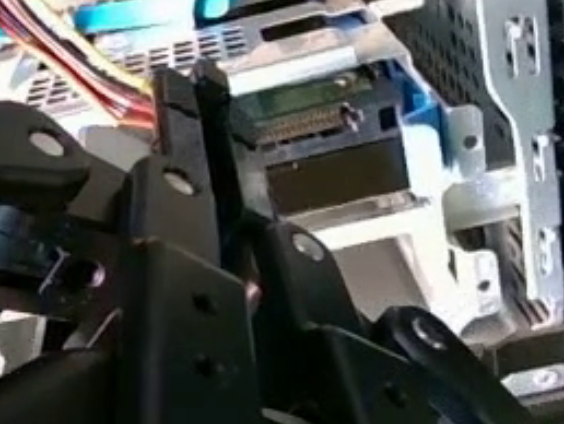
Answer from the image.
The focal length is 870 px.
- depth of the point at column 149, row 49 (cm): 23
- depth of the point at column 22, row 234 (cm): 11
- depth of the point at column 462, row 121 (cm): 19
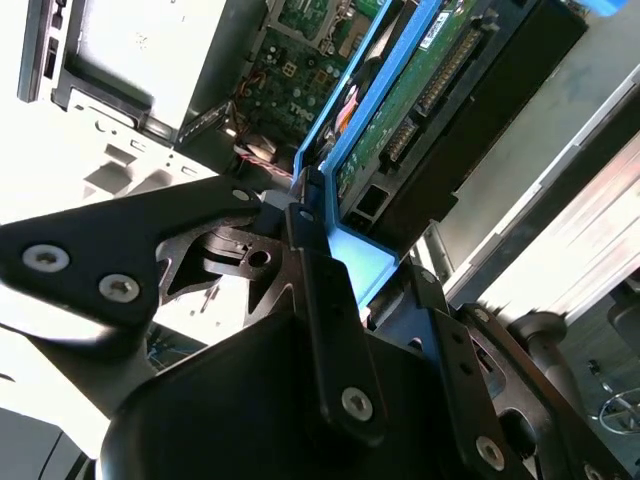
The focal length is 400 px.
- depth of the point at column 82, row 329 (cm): 6
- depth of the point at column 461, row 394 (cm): 8
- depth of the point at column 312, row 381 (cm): 7
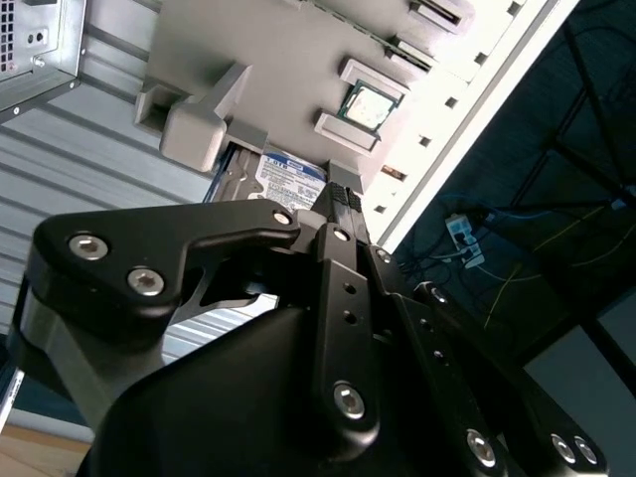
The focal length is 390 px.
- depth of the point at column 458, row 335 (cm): 10
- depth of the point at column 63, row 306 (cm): 7
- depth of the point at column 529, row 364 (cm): 177
